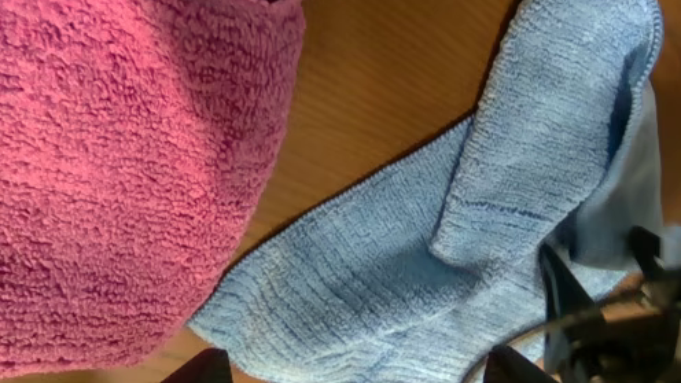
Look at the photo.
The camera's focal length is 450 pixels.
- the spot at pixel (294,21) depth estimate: 4in
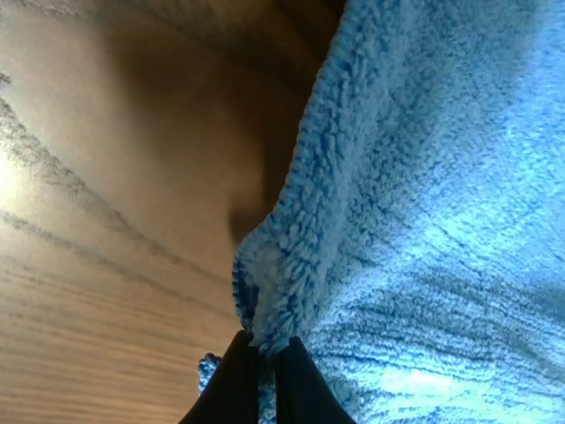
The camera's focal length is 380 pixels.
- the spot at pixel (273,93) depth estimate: 4in
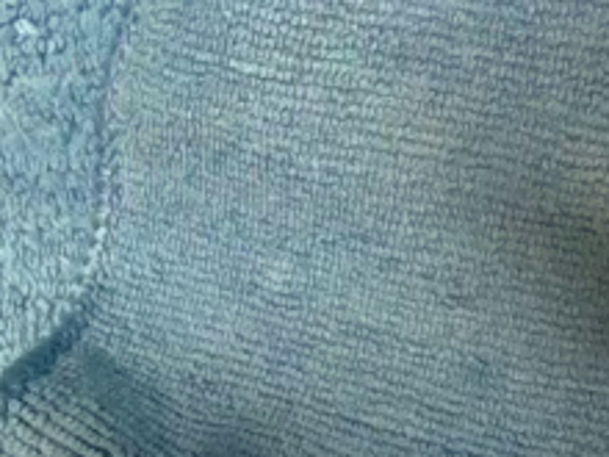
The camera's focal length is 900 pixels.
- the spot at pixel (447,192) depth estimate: 5in
